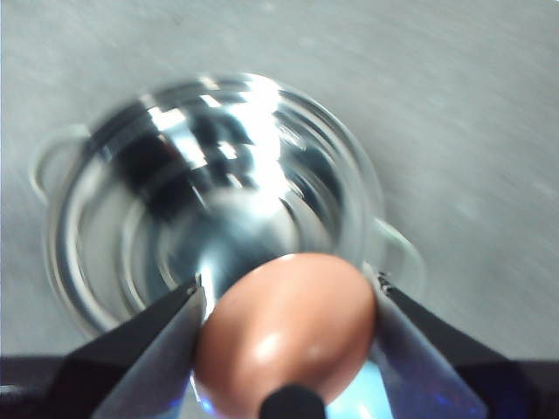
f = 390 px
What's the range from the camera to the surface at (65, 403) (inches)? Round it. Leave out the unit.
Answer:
2
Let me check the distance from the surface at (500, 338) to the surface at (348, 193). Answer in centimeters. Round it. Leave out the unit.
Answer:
22
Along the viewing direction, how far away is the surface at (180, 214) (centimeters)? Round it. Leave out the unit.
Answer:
38
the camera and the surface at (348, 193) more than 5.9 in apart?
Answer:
Yes
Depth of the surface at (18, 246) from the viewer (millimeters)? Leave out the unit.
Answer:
408
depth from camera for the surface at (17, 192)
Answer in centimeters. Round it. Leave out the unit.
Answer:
43
